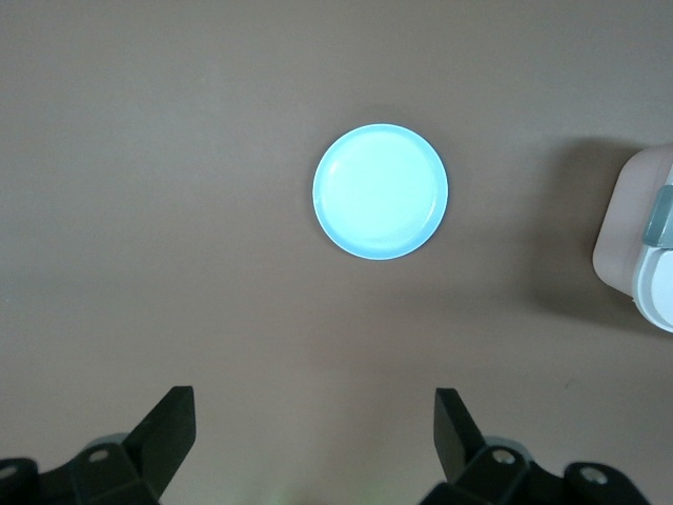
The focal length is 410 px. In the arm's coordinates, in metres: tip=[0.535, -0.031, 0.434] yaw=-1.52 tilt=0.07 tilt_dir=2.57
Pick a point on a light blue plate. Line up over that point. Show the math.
Light blue plate: at (380, 184)
Where the gripper would land: (345, 256)
Offset right in the image ≈ 0.051 m
Offset up in the image ≈ 0.103 m
Image right, in the arm's axes = (cos(yaw), sin(yaw)) = (cos(-1.52), sin(-1.52)) = (0.051, -0.999)
Image up, in the arm's axes = (-sin(yaw), cos(yaw)) = (0.999, 0.051)
Move = offset right × image right + offset up × image up = 0.051 × (0.051, -0.999) + 0.103 × (0.999, 0.051) = (0.105, -0.046) m
Target = tip + move = (0.535, -0.031) + (0.105, -0.046) = (0.640, -0.077) m
Distance to move = √(0.105² + (-0.046)²) = 0.115 m
Lined up already (within 0.02 m)? 0.115 ≥ 0.02, so no
